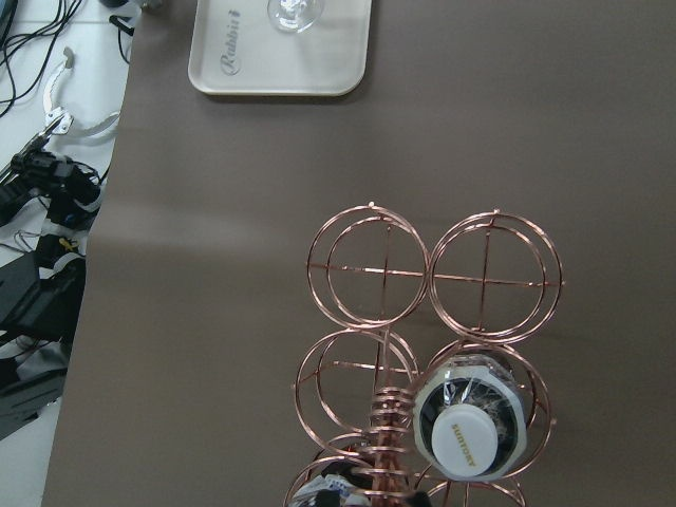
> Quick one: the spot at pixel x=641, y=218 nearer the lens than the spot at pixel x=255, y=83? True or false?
True.
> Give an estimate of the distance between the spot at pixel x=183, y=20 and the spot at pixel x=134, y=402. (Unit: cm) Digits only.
48.1
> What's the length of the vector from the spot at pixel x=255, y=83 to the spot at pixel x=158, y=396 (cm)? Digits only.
38.5
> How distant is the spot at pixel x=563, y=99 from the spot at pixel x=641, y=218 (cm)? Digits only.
14.8
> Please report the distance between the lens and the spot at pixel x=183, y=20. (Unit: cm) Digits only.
63.8
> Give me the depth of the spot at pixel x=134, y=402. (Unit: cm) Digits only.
55.9
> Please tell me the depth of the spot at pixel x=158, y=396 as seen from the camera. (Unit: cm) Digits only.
55.5
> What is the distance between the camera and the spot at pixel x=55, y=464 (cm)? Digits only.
56.4
